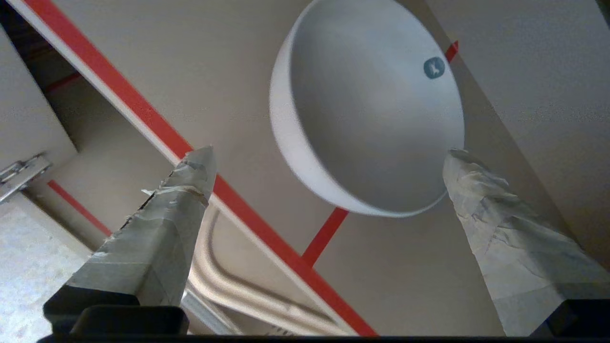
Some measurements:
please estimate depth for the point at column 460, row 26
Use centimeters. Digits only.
27.7
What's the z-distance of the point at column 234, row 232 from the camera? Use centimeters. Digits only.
26.0
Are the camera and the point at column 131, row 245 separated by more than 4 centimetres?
Yes.
